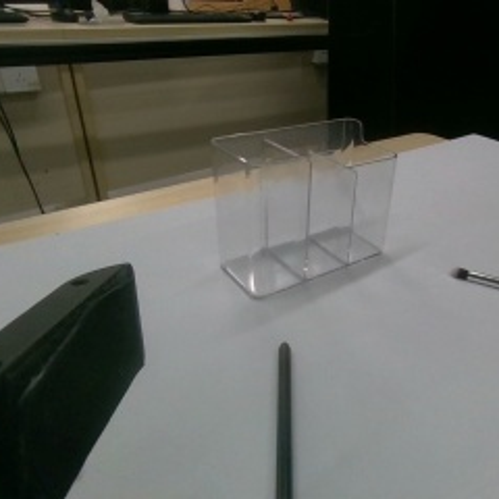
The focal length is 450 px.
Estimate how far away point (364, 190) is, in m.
0.333
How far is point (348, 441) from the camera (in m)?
0.222
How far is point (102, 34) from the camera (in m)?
0.977
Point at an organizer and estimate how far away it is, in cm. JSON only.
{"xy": [304, 179], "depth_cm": 29.3}
